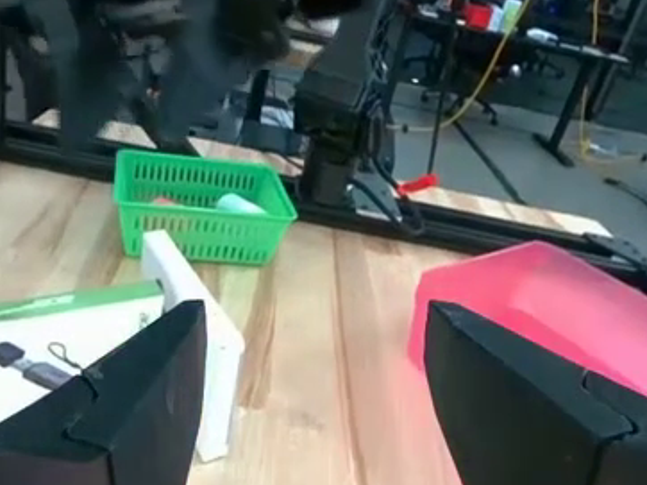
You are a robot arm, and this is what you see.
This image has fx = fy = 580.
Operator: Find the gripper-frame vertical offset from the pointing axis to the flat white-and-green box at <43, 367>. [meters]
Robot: 0.113 down
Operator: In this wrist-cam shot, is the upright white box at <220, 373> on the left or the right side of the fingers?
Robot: left
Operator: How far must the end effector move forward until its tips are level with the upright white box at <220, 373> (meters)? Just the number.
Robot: 0.155
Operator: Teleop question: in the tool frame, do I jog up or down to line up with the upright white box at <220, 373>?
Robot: down
